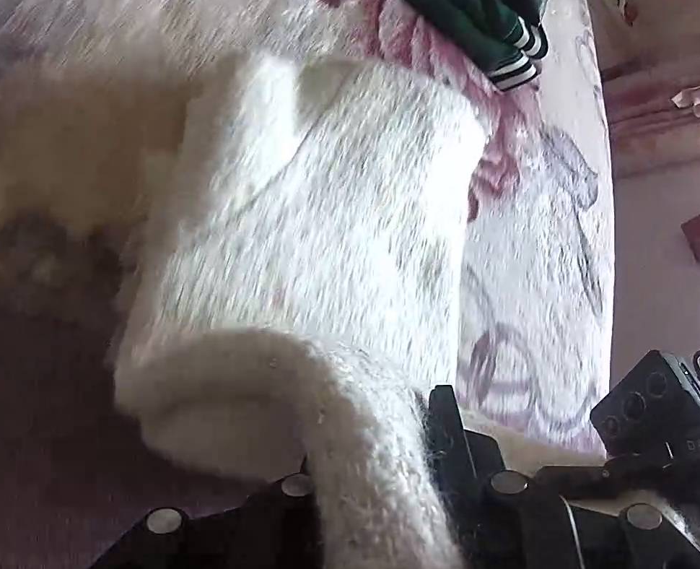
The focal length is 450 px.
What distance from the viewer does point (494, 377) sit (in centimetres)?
32.0

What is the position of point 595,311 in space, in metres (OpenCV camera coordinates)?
(0.280, 0.032, 0.450)

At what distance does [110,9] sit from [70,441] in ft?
0.910

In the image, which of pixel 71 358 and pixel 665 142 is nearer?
pixel 71 358

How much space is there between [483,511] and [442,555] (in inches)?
0.61

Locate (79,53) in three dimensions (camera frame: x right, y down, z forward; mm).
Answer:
(-179, -146, 217)

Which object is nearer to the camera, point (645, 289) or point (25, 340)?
point (25, 340)

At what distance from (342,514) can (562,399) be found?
0.372m

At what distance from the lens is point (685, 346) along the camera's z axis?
1.110 meters

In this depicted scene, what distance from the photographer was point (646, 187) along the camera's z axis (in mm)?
1345

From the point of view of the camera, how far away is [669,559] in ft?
0.162

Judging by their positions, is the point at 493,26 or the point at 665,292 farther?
the point at 665,292

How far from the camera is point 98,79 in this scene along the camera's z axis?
22.2cm

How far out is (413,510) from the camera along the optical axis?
2.99 inches

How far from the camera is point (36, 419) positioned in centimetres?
19.6

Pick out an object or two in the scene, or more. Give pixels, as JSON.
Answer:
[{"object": "fluffy white garment", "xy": [310, 239]}]

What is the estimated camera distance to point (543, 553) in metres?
0.060
